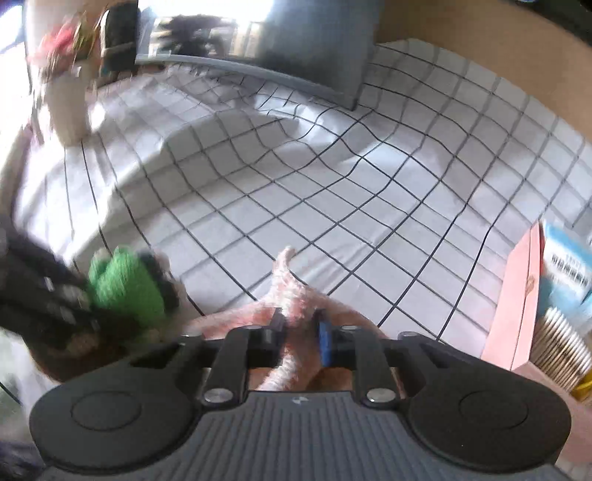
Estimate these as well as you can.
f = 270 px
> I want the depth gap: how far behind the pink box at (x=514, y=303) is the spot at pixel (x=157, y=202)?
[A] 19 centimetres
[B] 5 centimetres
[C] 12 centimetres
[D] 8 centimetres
[D] 8 centimetres
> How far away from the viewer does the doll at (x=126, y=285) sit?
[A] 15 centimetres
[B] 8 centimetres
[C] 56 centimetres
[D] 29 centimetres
[A] 15 centimetres
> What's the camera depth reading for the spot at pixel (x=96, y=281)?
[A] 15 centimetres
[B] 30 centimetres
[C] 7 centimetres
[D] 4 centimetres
[A] 15 centimetres
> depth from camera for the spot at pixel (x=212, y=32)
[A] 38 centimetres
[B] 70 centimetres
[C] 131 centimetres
[A] 38 centimetres
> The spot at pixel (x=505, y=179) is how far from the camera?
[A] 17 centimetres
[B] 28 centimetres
[B] 28 centimetres
